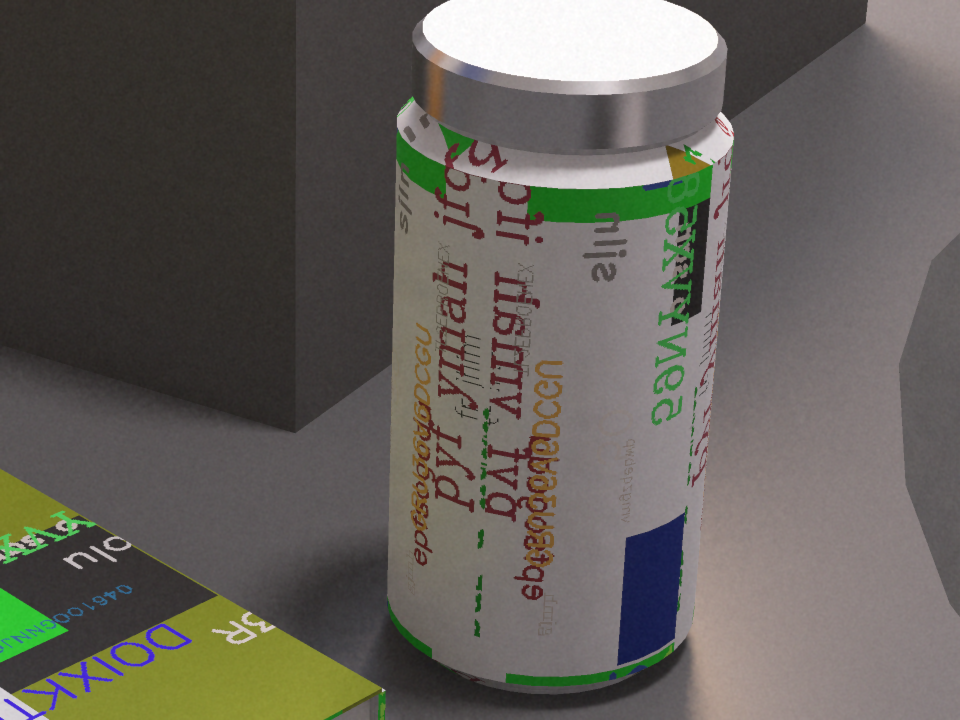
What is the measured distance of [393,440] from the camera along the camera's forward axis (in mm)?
529

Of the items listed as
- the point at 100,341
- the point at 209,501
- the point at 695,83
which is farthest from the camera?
the point at 100,341

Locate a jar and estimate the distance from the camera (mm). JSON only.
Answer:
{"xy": [554, 335], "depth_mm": 488}

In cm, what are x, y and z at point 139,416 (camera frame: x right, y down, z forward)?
(-8.8, 1.5, 64.1)

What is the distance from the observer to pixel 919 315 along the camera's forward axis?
380 millimetres

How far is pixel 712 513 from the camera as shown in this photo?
0.60 meters

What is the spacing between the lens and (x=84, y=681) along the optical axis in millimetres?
500

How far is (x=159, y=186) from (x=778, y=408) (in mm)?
172

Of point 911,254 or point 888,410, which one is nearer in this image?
point 888,410

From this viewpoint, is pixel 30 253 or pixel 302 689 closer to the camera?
pixel 302 689

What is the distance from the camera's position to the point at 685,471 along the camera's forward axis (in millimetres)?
518

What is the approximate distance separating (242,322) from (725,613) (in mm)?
149

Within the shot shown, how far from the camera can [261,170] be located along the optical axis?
1.998 feet

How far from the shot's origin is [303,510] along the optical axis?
1.968 ft

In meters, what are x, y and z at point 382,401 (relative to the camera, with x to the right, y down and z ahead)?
(-0.026, 0.011, 0.653)

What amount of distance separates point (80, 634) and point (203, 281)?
140 mm

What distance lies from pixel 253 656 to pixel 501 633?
5.2 centimetres

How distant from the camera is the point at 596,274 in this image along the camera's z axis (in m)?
0.48
